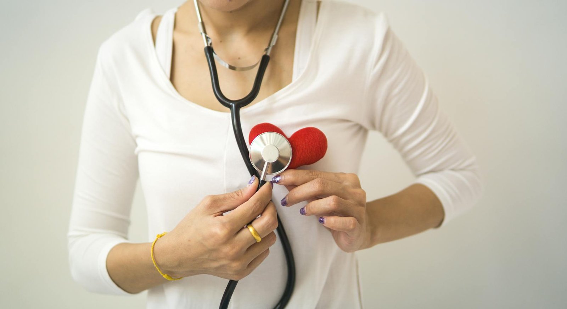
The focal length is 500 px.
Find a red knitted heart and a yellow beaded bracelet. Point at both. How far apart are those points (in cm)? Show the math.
Red knitted heart: pixel (299, 142), depth: about 53.7 cm
Yellow beaded bracelet: pixel (156, 264), depth: about 58.3 cm
Offset in the image plane: about 21.6 cm
Depth offset = 58.3 - 53.7 = 4.6 cm
Straight-line distance = sqrt(offset in the image plane^2 + depth offset^2) = sqrt(21.6^2 + 4.6^2) = 22.1 cm
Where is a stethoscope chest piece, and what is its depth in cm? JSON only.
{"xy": [270, 153], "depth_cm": 51.2}
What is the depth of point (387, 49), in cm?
62.1
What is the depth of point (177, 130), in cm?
60.9
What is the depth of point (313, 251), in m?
0.614
